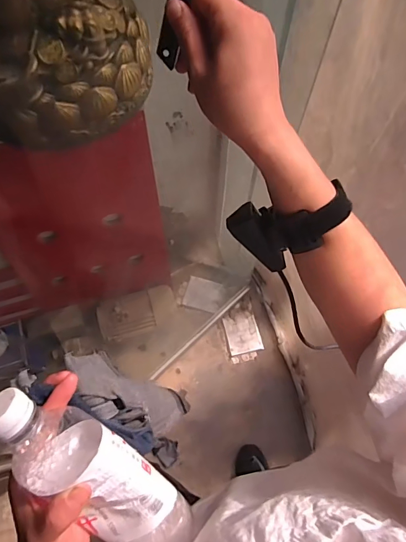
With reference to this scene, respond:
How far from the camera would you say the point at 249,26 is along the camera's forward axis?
0.293 meters

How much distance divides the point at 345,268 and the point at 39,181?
4.412 ft

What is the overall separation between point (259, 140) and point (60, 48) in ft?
1.302

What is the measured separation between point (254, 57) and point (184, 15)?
67mm

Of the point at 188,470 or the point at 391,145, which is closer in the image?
the point at 391,145

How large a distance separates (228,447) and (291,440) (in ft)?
0.764

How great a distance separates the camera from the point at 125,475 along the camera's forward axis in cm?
32.0

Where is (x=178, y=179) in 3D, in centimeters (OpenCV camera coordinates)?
(-9.2, -34.6, 152.3)

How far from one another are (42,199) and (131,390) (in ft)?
4.046

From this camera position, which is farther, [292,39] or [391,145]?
[292,39]

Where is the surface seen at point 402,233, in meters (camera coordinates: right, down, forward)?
(0.305, -0.058, 0.626)

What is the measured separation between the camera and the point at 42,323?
1448mm

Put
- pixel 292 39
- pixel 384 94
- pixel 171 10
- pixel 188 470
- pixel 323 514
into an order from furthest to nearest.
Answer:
pixel 188 470, pixel 292 39, pixel 384 94, pixel 171 10, pixel 323 514

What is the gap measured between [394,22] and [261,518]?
586 millimetres

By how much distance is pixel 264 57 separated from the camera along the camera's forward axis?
0.302m

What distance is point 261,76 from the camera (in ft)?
0.992

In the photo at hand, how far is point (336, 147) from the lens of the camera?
2.729 feet

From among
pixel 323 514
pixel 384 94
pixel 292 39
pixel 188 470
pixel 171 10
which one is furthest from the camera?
pixel 188 470

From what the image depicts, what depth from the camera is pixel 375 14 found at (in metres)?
0.578

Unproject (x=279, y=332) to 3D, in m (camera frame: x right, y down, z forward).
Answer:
(0.296, 0.239, 1.594)

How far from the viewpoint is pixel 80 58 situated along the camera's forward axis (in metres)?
0.569

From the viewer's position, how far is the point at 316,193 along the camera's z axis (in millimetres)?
330

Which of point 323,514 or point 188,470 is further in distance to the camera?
point 188,470
